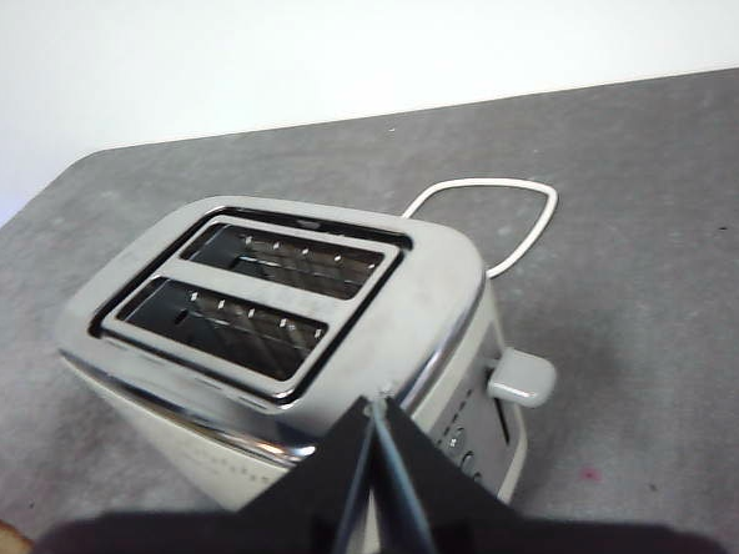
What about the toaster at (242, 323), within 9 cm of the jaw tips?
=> No
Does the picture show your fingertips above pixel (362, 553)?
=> Yes
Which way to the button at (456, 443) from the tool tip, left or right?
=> right
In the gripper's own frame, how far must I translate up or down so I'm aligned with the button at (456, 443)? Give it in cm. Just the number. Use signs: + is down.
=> 9
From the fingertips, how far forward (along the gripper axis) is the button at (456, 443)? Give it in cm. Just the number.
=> 11
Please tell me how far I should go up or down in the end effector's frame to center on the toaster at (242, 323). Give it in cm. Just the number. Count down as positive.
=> 6
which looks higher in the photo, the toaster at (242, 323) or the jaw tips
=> The toaster at (242, 323)
